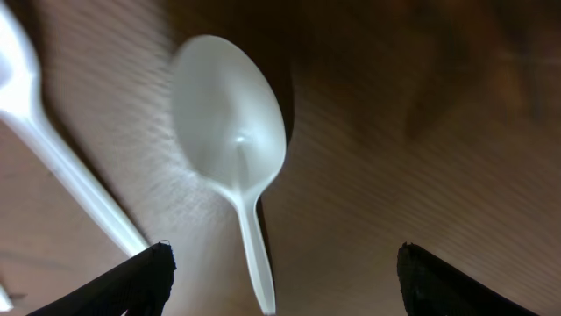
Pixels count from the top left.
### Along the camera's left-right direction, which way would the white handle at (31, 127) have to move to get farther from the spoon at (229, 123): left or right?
left

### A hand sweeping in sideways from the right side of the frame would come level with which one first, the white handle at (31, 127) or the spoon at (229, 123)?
the spoon

